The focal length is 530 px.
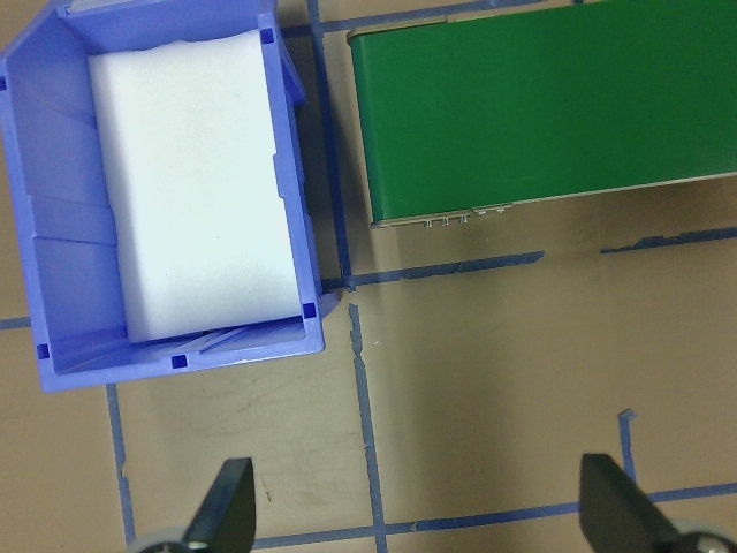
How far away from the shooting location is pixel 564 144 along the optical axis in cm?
42.2

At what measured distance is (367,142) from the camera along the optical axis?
0.430m

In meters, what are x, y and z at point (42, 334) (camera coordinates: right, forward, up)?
(-0.244, 0.391, -0.042)

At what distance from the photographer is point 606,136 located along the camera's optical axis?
421 mm

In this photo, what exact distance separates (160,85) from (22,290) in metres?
0.240

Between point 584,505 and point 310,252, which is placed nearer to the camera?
point 584,505

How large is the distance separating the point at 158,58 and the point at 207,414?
33.0cm

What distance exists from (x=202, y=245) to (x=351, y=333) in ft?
0.516

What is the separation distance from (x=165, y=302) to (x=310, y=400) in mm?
160

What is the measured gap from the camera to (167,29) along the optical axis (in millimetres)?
467

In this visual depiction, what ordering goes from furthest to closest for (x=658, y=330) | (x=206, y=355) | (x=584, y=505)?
1. (x=658, y=330)
2. (x=206, y=355)
3. (x=584, y=505)

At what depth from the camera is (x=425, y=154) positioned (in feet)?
1.396

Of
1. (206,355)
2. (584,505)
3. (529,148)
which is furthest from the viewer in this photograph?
(529,148)

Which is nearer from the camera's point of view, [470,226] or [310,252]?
[310,252]

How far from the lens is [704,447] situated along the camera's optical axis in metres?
0.491

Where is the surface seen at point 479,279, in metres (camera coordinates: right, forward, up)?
(0.099, 0.494, -0.002)

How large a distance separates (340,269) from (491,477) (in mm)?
242

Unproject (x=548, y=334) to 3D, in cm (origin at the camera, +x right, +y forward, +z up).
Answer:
(16.3, 49.4, -5.3)

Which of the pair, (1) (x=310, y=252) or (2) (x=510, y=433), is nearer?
(1) (x=310, y=252)

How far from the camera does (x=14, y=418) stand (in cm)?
51.7

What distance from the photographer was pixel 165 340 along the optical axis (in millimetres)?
480

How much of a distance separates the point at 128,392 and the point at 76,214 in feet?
0.588

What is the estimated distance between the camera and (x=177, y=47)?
0.476 m
